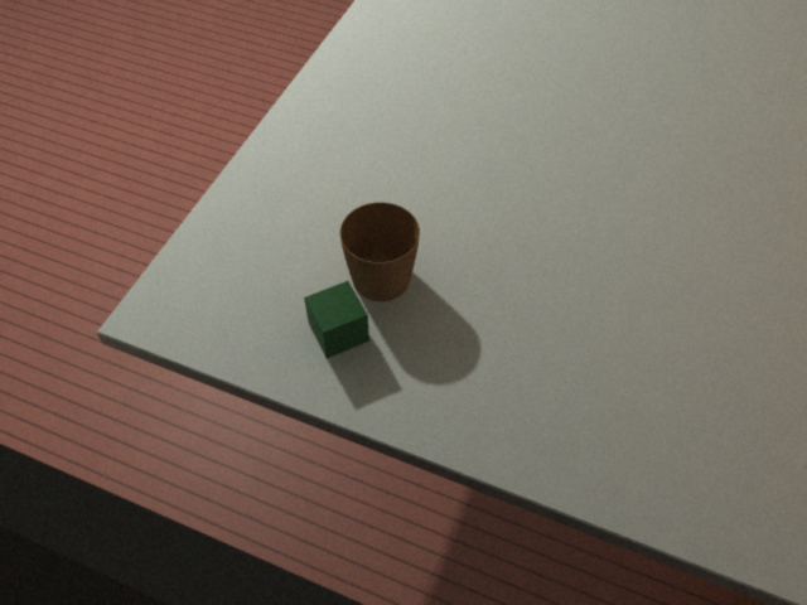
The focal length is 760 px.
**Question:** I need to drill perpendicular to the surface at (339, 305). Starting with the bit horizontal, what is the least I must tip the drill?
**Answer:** approx. 90 deg

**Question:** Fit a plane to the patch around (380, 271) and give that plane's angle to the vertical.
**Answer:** approx. 5 deg

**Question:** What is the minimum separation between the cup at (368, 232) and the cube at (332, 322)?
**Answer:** approx. 1.5 centimeters

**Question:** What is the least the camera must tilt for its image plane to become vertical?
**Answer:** approx. 55 deg

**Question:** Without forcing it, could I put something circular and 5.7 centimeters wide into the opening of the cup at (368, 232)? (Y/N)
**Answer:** Y

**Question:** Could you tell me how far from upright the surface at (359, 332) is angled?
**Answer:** approx. 0 deg

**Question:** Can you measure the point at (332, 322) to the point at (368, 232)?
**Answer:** approx. 15.6 centimeters

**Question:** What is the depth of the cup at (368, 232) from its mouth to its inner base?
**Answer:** approx. 8.9 centimeters

